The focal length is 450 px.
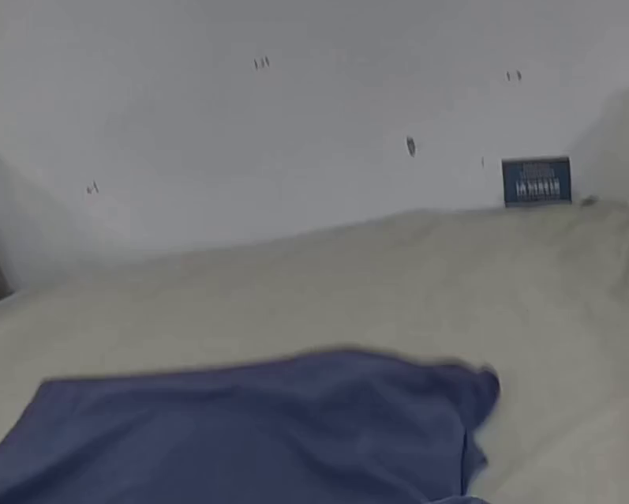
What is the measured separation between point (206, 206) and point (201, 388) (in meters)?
0.868

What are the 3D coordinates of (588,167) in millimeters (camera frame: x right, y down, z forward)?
(677, -248, 997)

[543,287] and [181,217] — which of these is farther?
[181,217]

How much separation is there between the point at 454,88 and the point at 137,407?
3.156ft

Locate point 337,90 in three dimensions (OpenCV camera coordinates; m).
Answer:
(0.047, -0.409, 1.102)

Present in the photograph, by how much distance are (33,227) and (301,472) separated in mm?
1553

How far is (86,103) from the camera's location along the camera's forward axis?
127.2cm

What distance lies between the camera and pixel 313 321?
630 millimetres

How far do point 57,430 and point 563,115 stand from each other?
1199 mm

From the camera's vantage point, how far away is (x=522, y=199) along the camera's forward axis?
106.9 centimetres

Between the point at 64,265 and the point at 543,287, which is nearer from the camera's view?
the point at 543,287

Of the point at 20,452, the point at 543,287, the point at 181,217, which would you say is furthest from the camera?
the point at 181,217

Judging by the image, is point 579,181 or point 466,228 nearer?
point 466,228

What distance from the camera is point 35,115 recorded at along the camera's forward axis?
4.353 ft

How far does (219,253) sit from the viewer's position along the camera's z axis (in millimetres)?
1139

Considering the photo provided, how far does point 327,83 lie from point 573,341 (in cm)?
88.7

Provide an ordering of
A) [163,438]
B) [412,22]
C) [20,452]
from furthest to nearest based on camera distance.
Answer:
[412,22] > [20,452] > [163,438]

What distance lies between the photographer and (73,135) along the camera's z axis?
1318 millimetres

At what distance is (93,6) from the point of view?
1163 millimetres

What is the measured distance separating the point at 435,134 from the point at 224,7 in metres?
0.646

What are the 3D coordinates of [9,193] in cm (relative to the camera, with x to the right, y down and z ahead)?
(-113.5, -27.5, 145.4)

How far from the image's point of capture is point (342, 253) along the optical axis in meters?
0.906

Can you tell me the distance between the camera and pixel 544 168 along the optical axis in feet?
3.386
